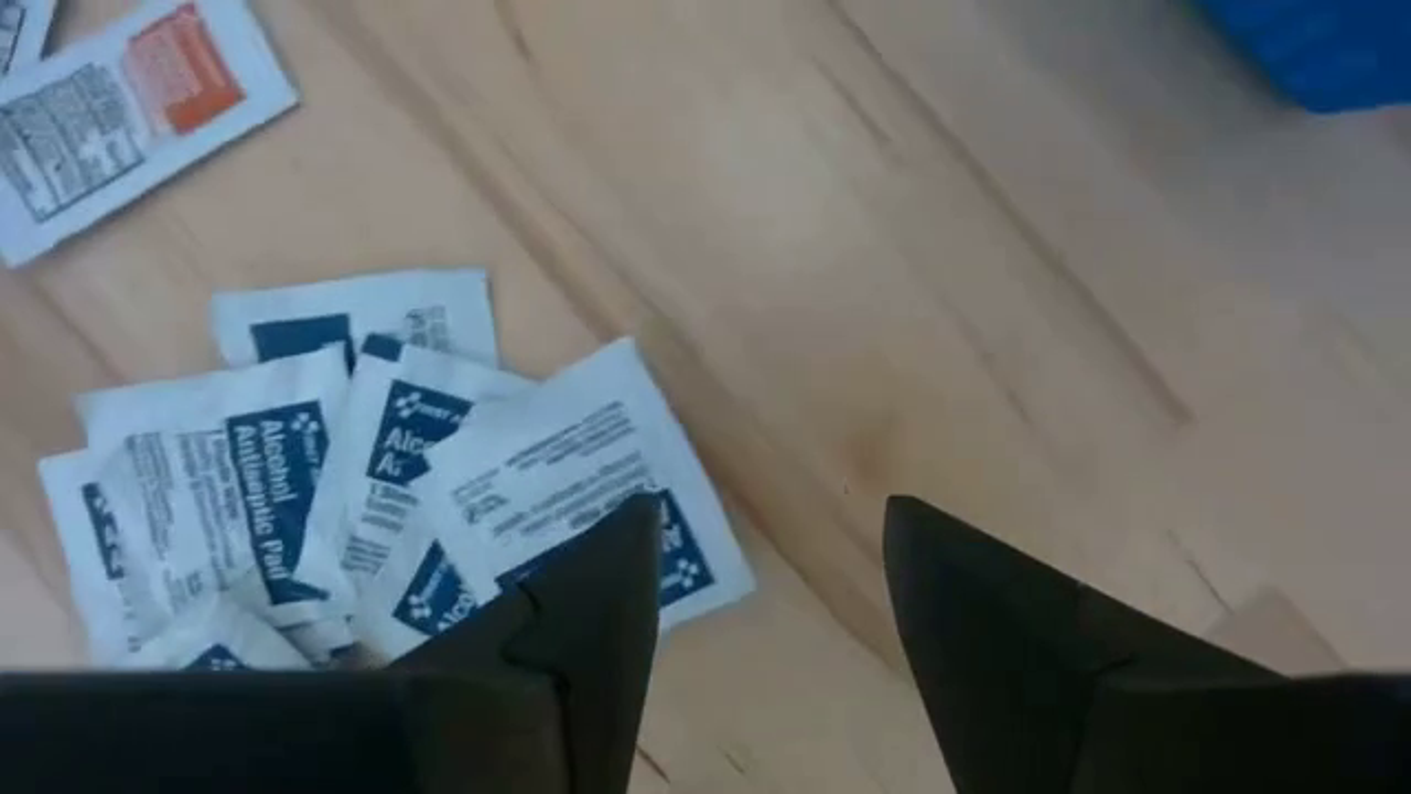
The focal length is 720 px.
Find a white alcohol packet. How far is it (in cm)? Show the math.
Pixel: (168, 84)
Edge pixels: (76, 45), (155, 183)
Size in the image = √((155 − 76)² + (183 − 45)²) = 159 px
Real size ≈ 3.0 cm
Distance from the camera = focal length × real size / size in the image = 720 × 3.0 / 159 = 13.6 cm
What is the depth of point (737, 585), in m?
0.130
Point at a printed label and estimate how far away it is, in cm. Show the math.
Pixel: (276, 437)
Edge pixels: (271, 411), (312, 599)
Size in the image = √((312 − 271)² + (599 − 411)²) = 192 px
Real size ≈ 3.6 cm
Distance from the camera = focal length × real size / size in the image = 720 × 3.6 / 192 = 13.5 cm
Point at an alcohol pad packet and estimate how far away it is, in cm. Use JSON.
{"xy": [217, 640], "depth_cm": 13.0}
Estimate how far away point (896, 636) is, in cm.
13.0
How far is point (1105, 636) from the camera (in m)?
0.064
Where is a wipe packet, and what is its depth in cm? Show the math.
Pixel: (556, 451)
Edge pixels: (469, 568), (698, 460)
Size in the image = √((698 − 469)² + (568 − 460)²) = 253 px
Real size ≈ 4.7 cm
Distance from the camera = focal length × real size / size in the image = 720 × 4.7 / 253 = 13.4 cm
